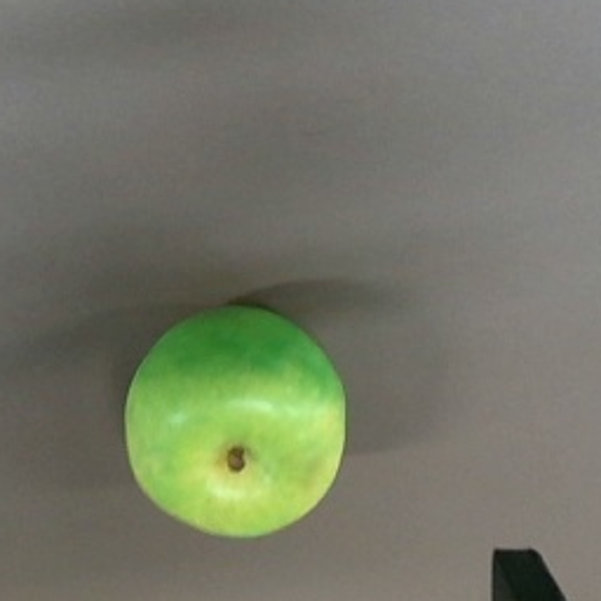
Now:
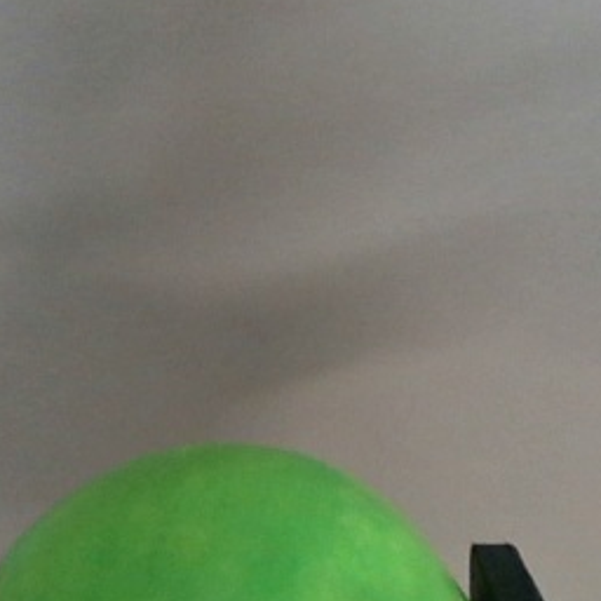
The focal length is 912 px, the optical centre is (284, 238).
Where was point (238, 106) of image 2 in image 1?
[22, 206]
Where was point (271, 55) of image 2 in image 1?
[47, 176]
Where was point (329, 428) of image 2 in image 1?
[70, 443]
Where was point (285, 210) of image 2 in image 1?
[49, 280]
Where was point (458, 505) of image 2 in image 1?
[161, 517]
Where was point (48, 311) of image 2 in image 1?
out of view
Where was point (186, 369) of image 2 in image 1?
out of view
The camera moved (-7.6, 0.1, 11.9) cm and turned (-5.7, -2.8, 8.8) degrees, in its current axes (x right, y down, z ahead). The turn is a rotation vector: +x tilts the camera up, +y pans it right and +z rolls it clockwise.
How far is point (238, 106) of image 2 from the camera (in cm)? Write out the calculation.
Same point in image 1: (22, 206)
Lens distortion: small
Corrected for the turn = (22, 206) rotated by (5.7, 2.8, -8.8) degrees = (59, 153)
Disparity in x = 59 − 238 = -179 px
Pixels from centre = 59 − 284 = -225 px
Depth = (focal length × move right − pixels from centre × move ahead) ÷ disparity = (912 × (-7.6) − (-225) × 11.9) ÷ (-179) = (-6931.2 − (-2677.5)) ÷ (-179) = -4253.7 ÷ (-179) = 23.8 cm
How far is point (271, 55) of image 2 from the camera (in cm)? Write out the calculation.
Same point in image 1: (47, 176)
Lens distortion: small
Corrected for the turn = (47, 176) rotated by (5.7, 2.8, -8.8) degrees = (78, 119)
Disparity in x = 78 − 271 = -193 px
Pixels from centre = 78 − 284 = -206 px
Depth = (focal length × move right − pixels from centre × move ahead) ÷ disparity = (912 × (-7.6) − (-206) × 11.9) ÷ (-193) = (-6931.2 − (-2451.4)) ÷ (-193) = -4479.8 ÷ (-193) = 23.2 cm
